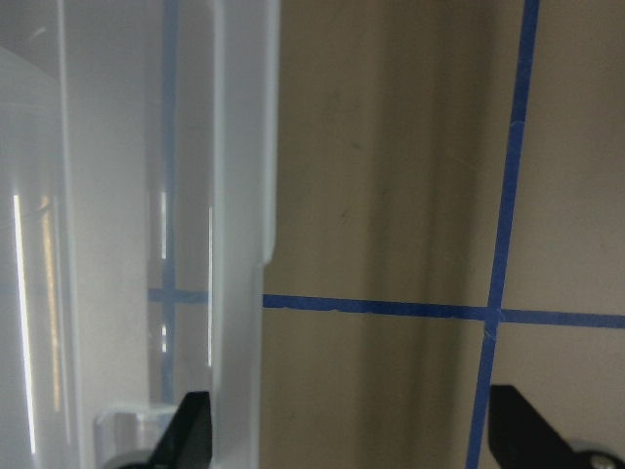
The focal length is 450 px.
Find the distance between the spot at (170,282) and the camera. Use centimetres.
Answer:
Somewhere near 32.8 cm.
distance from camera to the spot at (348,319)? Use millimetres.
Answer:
333 mm, roughly.
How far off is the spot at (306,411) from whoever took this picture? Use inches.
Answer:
Around 13.6 in.
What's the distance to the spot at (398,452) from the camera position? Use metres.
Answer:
About 0.351 m from the camera.
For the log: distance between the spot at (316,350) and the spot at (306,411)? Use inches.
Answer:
Roughly 2.0 in.
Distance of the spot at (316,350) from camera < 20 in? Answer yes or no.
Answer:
Yes.
